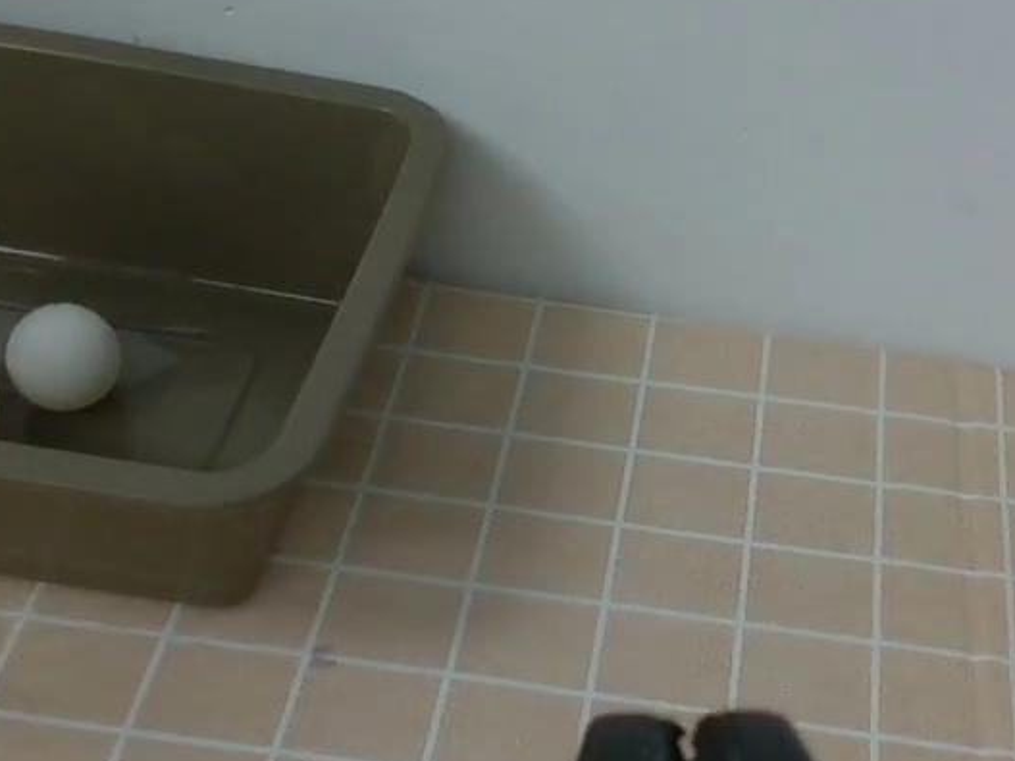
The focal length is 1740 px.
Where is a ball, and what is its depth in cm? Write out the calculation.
Pixel: (66, 351)
Edge pixels: (63, 303), (63, 411)
Apparent size = 411 − 303 = 108 px
Actual size ≈ 4.0 cm
Distance from the camera = focal length × actual size ÷ apparent size = 1740 × 4.0 ÷ 108 = 64.4 cm
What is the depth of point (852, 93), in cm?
64.3
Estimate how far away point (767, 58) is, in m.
0.638
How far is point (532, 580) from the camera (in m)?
0.614
